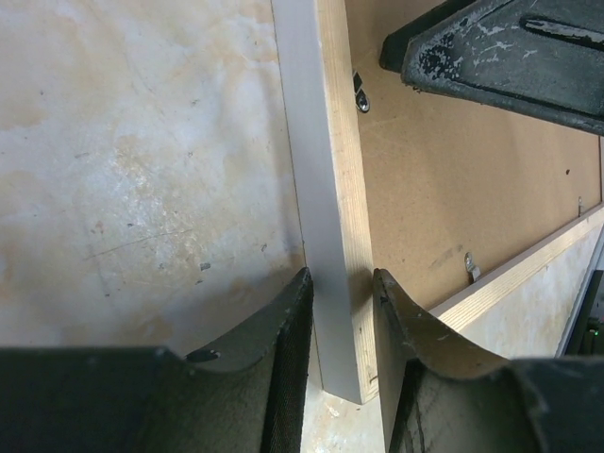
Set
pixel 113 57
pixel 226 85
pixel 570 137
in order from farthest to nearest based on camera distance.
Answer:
pixel 570 137 > pixel 226 85 > pixel 113 57

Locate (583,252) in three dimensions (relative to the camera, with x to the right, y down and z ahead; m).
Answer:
(0.309, 0.029, 0.416)

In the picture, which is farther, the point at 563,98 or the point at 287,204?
the point at 287,204

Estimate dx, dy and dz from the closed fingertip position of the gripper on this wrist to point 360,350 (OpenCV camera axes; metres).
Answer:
(0.007, 0.026, 0.000)

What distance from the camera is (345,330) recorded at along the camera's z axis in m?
0.15

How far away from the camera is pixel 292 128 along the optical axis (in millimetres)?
147

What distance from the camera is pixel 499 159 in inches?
9.61

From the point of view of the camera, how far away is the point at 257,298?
0.462 ft

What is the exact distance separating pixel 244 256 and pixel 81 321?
4.9 centimetres

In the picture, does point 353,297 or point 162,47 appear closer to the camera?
point 162,47

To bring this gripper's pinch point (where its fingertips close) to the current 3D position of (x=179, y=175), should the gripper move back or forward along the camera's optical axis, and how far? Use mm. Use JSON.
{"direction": "back", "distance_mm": 26}

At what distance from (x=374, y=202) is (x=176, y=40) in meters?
0.09

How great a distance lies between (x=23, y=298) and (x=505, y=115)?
259 millimetres

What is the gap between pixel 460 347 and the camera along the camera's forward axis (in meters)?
0.08

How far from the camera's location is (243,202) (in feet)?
0.45

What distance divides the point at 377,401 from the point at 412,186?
0.329 ft

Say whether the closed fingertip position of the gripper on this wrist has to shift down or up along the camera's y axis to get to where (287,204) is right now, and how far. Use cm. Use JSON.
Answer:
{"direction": "up", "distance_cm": 2.7}

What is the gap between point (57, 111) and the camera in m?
0.10

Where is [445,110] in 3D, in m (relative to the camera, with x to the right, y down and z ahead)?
(0.074, -0.059, 0.202)

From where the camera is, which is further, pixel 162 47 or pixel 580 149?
pixel 580 149

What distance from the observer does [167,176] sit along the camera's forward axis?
0.12m

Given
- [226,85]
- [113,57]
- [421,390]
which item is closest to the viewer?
[421,390]

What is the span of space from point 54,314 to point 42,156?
3.8 cm

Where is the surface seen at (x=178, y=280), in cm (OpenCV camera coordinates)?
(-3.5, 1.6, 12.3)

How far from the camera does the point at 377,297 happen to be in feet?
0.42

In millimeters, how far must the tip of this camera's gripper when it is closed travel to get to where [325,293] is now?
9

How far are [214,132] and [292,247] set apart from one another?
4.8 cm
